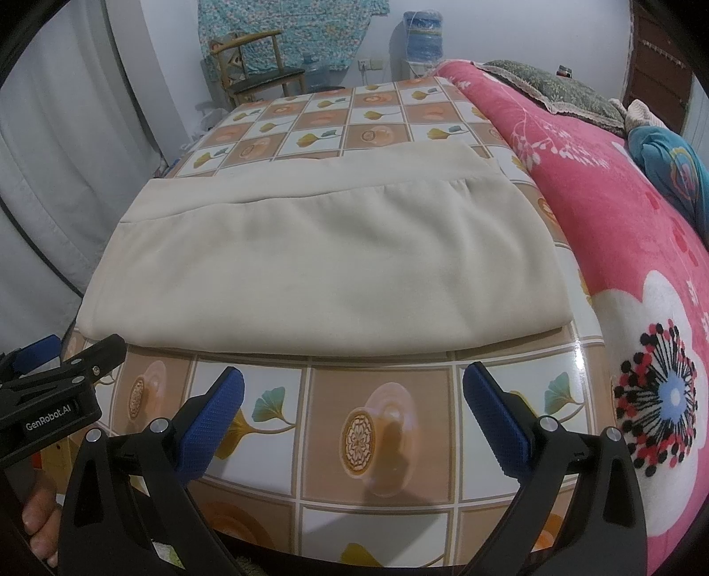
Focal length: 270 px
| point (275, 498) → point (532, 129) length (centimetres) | 53.0 |
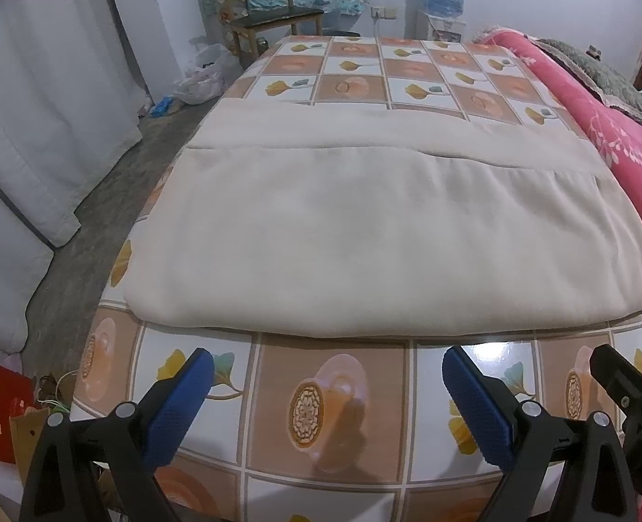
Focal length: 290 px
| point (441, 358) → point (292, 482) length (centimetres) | 12.3 |
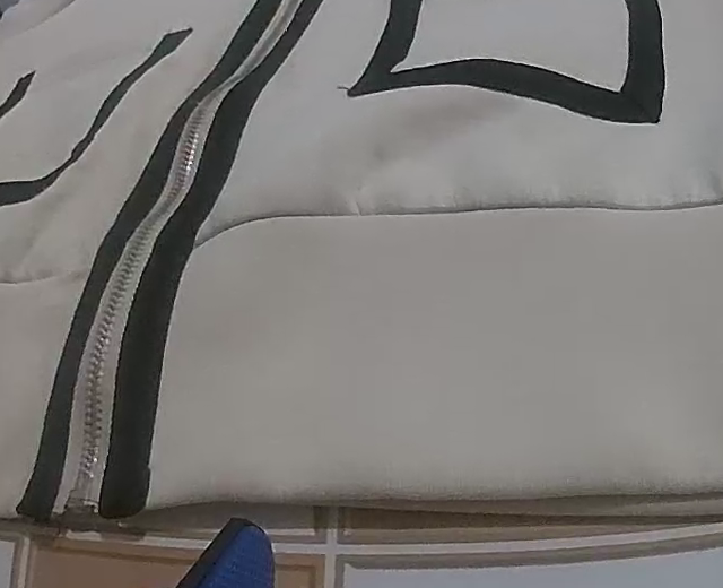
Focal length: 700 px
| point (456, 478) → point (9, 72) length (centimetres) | 38.8 |
